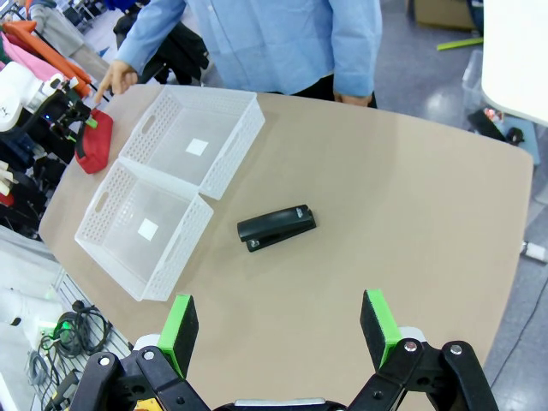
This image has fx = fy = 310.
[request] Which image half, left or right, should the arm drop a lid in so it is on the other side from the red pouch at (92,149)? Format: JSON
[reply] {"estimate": "right"}
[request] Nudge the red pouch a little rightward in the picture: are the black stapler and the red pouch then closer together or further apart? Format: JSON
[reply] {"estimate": "closer together"}
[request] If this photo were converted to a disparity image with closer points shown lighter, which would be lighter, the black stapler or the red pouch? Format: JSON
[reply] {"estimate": "the black stapler"}
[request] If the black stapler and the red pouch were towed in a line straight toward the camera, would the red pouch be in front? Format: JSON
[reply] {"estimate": "no"}
